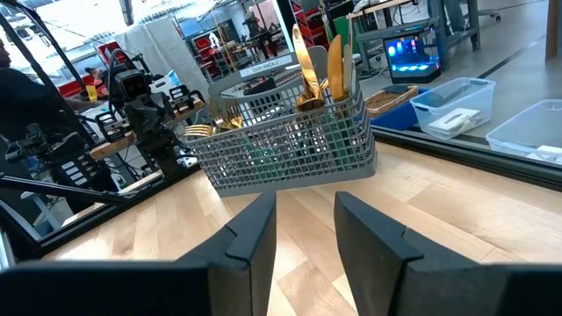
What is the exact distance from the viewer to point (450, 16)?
11.734 feet

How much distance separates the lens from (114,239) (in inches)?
23.64

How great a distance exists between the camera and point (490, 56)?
11.028 feet

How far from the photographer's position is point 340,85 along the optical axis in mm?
367

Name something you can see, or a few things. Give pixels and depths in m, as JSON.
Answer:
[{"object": "caddy", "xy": [290, 145], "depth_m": 0.447}]

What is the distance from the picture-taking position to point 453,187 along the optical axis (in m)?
0.349

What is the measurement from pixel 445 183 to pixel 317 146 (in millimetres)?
177

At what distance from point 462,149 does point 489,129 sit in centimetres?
213.9

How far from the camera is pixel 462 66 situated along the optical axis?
3.457 metres

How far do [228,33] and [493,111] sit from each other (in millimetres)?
3913

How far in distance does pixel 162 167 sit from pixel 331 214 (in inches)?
19.94

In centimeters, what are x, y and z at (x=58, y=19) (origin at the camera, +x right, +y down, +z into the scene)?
(-260.2, -161.6, 332.6)

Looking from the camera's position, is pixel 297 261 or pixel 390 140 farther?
pixel 390 140

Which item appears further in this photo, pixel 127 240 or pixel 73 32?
pixel 73 32

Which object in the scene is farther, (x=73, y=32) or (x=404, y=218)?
(x=73, y=32)

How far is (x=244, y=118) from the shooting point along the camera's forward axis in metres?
0.543

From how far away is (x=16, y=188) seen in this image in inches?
23.86

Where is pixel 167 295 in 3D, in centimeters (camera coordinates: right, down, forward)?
(-1.3, 1.7, 3.4)
